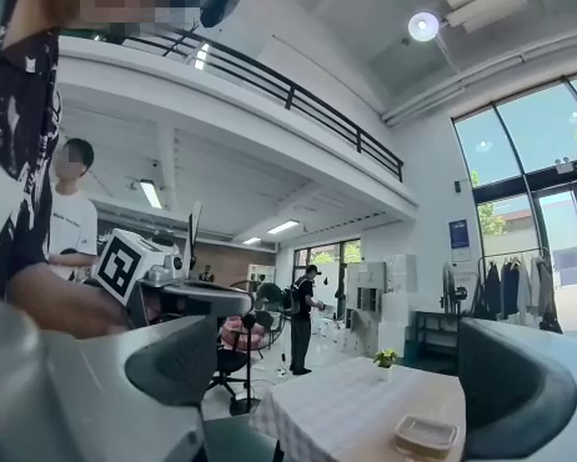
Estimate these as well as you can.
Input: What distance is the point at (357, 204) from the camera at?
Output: 344.0cm
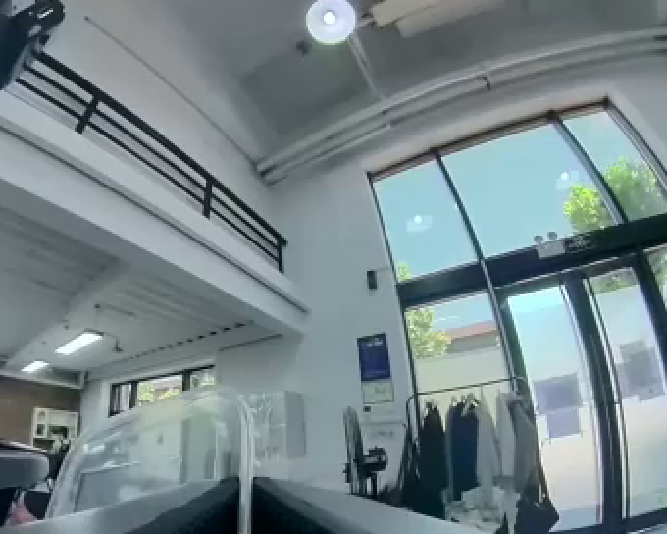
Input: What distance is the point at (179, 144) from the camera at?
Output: 295.0cm
